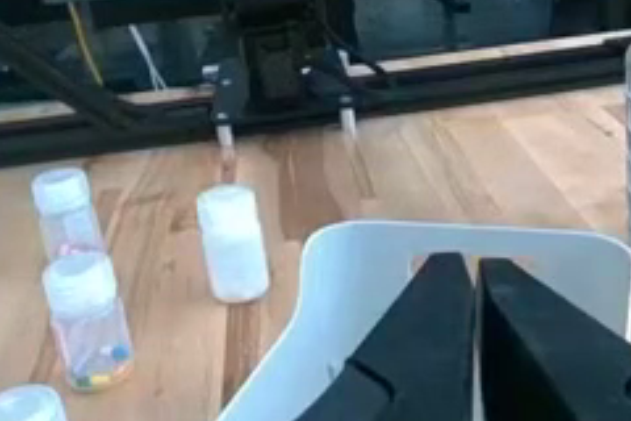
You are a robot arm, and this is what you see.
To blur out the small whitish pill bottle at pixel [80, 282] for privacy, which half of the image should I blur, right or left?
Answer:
left
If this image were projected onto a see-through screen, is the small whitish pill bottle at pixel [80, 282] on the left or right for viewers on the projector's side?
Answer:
left
